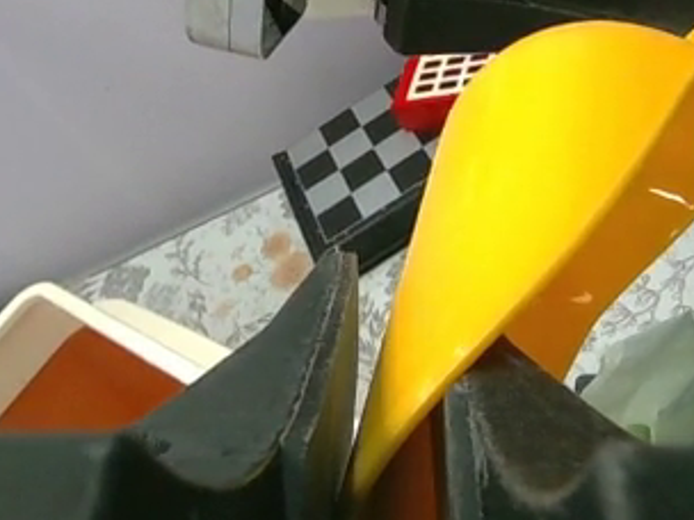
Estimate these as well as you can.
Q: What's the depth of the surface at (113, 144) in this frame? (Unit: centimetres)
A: about 86.7 cm
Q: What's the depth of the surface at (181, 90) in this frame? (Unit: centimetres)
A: about 83.0 cm
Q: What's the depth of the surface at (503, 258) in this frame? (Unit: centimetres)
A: about 11.1 cm
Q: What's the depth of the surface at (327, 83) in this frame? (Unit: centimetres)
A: about 84.0 cm
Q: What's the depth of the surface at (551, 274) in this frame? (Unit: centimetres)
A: about 10.9 cm
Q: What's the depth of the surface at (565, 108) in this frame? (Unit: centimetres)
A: about 12.6 cm
